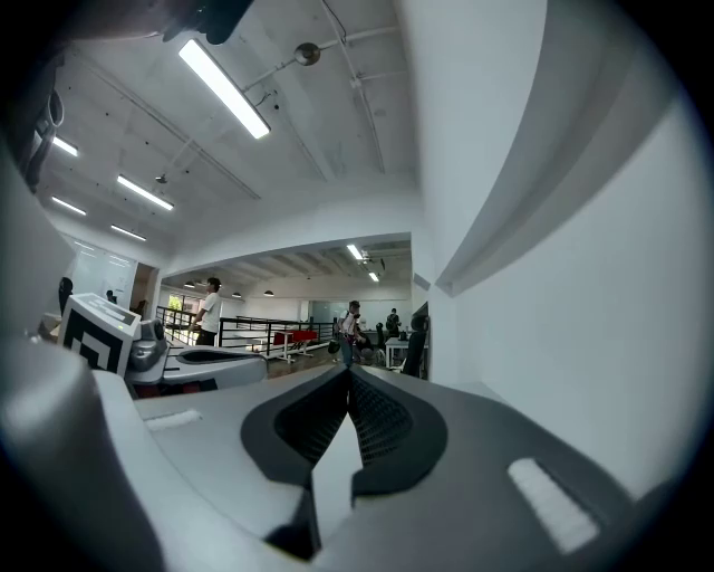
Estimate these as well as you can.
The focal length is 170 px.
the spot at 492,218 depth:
51.8 cm.
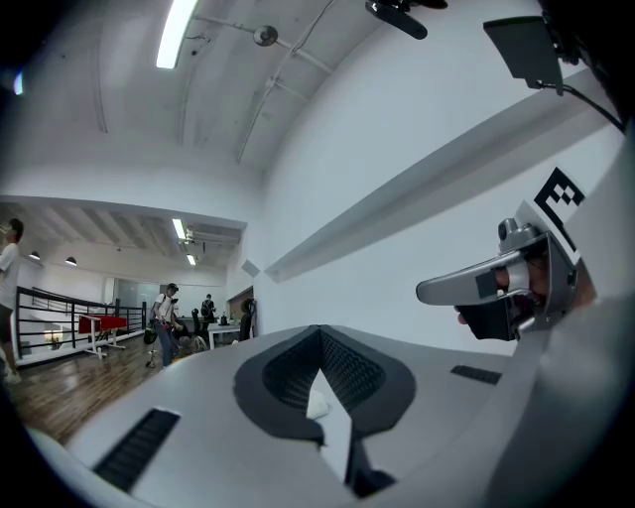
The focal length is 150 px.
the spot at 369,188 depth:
60.3 cm.
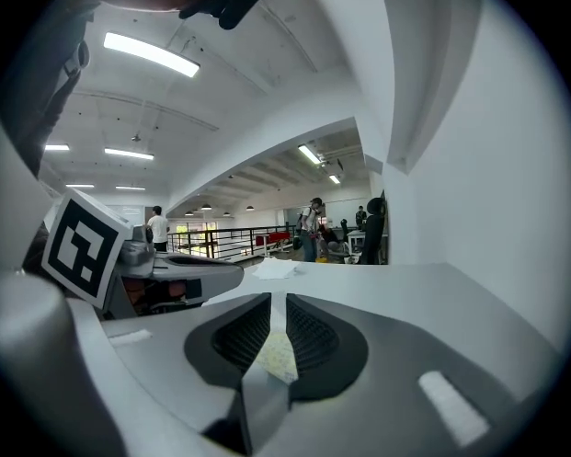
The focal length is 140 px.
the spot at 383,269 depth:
53.7 cm.
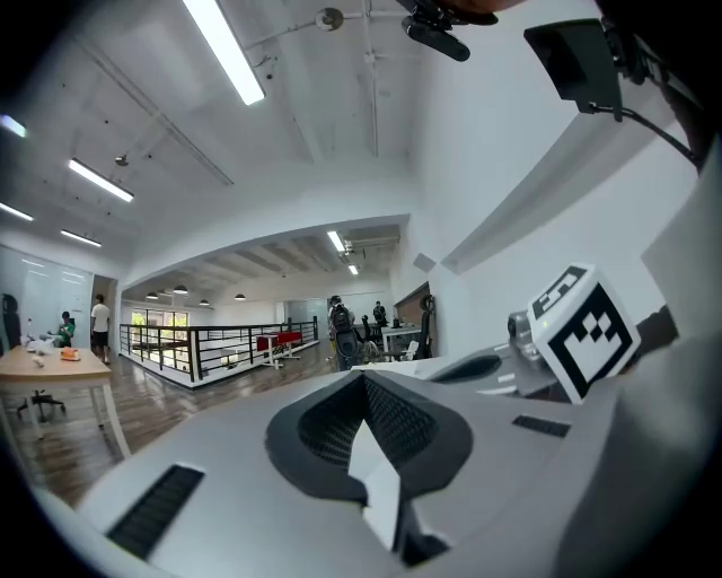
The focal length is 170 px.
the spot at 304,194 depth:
202.8 cm.
